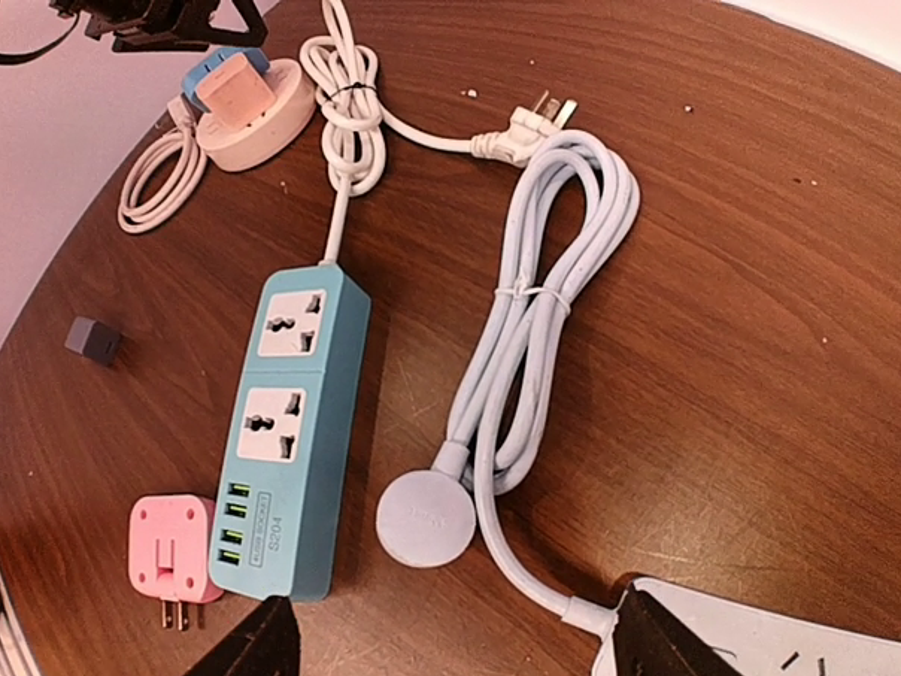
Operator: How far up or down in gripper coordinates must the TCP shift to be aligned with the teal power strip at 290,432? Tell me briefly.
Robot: The gripper should go 2.9 centimetres down.
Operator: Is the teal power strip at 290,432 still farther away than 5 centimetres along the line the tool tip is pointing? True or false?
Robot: true
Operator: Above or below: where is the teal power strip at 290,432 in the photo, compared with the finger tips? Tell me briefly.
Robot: In the photo, the teal power strip at 290,432 is above the finger tips.
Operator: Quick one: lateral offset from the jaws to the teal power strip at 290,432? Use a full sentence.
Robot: With respect to the gripper tips, the lateral displacement of the teal power strip at 290,432 is 7.1 centimetres to the left.
